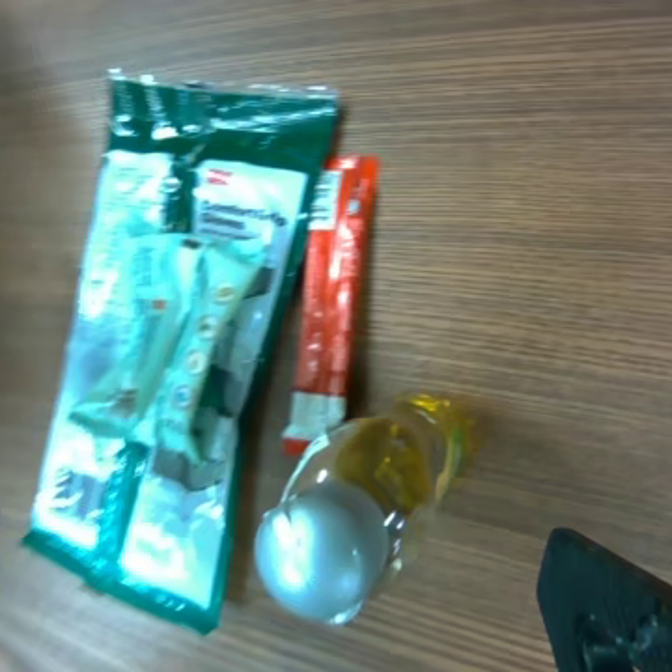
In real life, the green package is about 29.6 centimetres long.
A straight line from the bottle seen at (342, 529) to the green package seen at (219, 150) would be 23.6 centimetres long.
